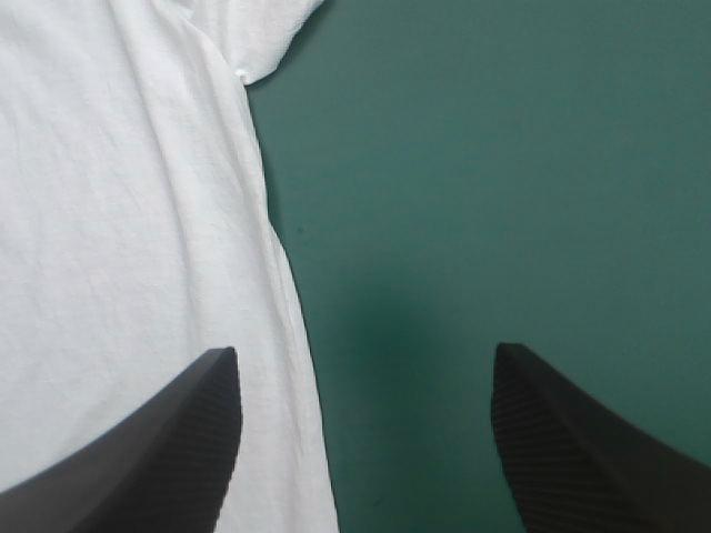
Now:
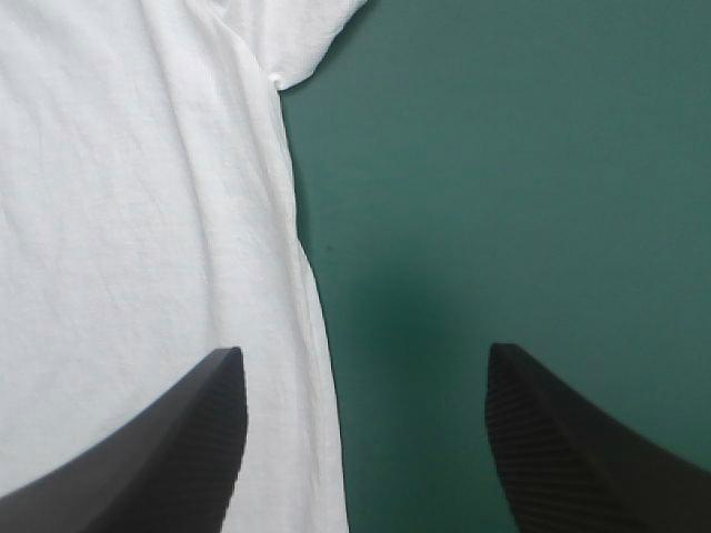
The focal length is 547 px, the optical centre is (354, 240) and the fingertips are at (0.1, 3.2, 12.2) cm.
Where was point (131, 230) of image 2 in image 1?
[109, 222]
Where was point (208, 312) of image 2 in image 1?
[187, 297]
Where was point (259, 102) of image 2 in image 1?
[227, 95]
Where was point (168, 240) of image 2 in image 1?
[145, 229]
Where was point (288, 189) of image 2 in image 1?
[257, 172]
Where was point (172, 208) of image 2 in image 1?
[148, 199]
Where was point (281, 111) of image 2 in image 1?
[248, 104]
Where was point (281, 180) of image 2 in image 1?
[251, 165]
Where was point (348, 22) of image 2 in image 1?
[307, 21]
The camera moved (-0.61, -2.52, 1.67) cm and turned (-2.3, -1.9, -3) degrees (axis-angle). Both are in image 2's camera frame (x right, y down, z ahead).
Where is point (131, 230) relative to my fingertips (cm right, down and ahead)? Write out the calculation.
Match in image 1: (109, 222)
Lens distortion: small
Corrected for the turn = (109, 222) rotated by (2.3, 1.9, 3) degrees = (132, 188)
Disparity in y = 188 − 230 = -42 px
Pixels from centre = 188 − 240 = -52 px
Depth = (focal length × move down − pixels from centre × move ahead) ÷ disparity = (547 × (-2.52) − (-52) × 1.67) ÷ (-42) = (-1378.44 − (-86.84)) ÷ (-42) = -1291.6 ÷ (-42) = 30.8 cm
Right of the camera = (x − centre x) × depth ÷ focal length = (131 − 354) × 30.8 ÷ 547 = -12.6 cm
Down from the camera = (y − centre y) × depth ÷ focal length = (230 − 240) × 30.8 ÷ 547 = -0.6 cm
From the fingertips = (right, down, depth) − fingertips = (-12.6, -0.6, 30.8) − (0.1, 3.2, 12.2) = (-12.7, -3.8, 18.6) cm
Between the fingers? no
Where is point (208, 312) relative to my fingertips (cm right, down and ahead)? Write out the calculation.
Match in image 1: (187, 297)
Lens distortion: small
Corrected for the turn = (187, 297) rotated by (2.3, 1.9, 3) degrees = (205, 266)
Disparity in y = 266 − 312 = -46 px
Pixels from centre = 266 − 240 = 26 px
Depth = (focal length × move down − pixels from centre × move ahead) ÷ disparity = (547 × (-2.52) − 26 × 1.67) ÷ (-46) = (-1378.44 − 43.42) ÷ (-46) = -1421.86 ÷ (-46) = 30.9 cm
Right of the camera = (x − centre x) × depth ÷ focal length = (208 − 354) × 30.9 ÷ 547 = -8.2 cm
Down from the camera = (y − centre y) × depth ÷ focal length = (312 − 240) × 30.9 ÷ 547 = 4.1 cm
From the fingertips = (right, down, depth) − fingertips = (-8.2, 4.1, 30.9) − (0.1, 3.2, 12.2) = (-8.3, 0.9, 18.7) cm
Between the fingers? no
